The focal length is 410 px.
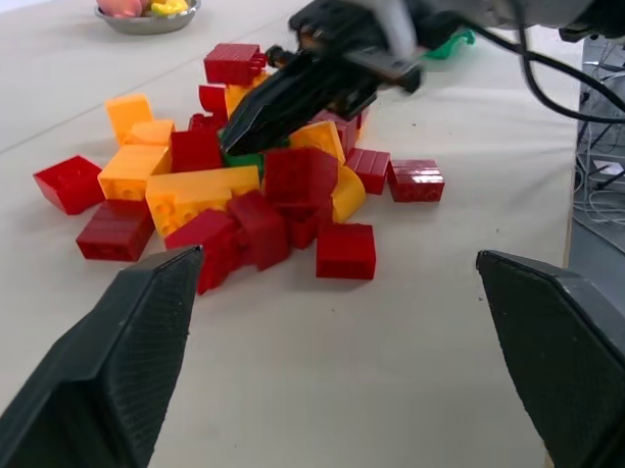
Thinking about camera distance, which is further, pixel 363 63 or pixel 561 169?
pixel 561 169

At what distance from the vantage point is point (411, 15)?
21.5cm

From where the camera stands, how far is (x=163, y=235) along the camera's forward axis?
238 mm

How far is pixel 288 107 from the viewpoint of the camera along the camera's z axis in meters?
0.231

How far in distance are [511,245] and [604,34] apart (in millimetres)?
147

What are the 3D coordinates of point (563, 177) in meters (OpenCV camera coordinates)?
(0.188, -0.042, 0.300)

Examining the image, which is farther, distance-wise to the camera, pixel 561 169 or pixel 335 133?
pixel 561 169

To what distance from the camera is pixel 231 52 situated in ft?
0.876

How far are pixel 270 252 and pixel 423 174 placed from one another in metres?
0.122

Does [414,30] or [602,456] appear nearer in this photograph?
[602,456]

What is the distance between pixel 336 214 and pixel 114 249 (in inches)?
5.11

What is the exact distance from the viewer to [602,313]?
0.218ft

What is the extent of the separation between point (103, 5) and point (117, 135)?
0.352m

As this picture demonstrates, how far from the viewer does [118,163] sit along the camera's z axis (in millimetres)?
251

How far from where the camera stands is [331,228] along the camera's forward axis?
0.232m

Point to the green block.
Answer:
(248, 160)

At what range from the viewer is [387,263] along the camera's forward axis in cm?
23.4

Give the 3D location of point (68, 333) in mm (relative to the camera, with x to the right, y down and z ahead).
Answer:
(-38, 16, 63)
